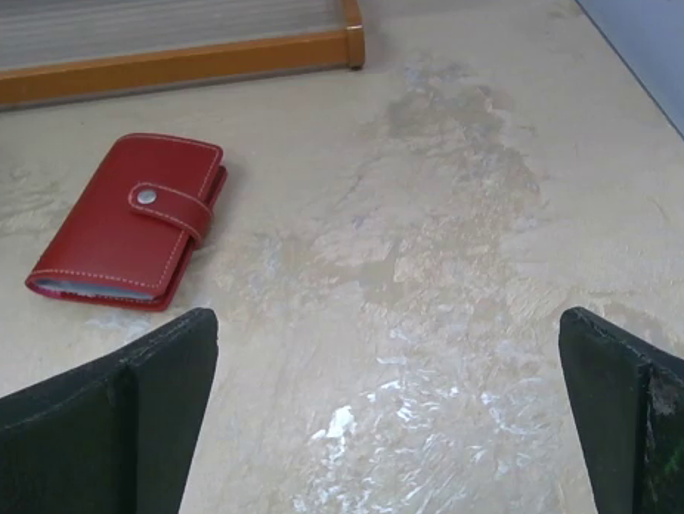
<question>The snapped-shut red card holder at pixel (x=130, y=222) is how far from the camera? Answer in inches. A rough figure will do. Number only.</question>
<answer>12</answer>
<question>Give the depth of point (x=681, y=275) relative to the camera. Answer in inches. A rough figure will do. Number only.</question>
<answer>11</answer>
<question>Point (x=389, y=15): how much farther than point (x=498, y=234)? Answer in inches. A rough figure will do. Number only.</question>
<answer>5</answer>
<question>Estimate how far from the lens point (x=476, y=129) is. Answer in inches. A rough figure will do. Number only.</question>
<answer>14</answer>
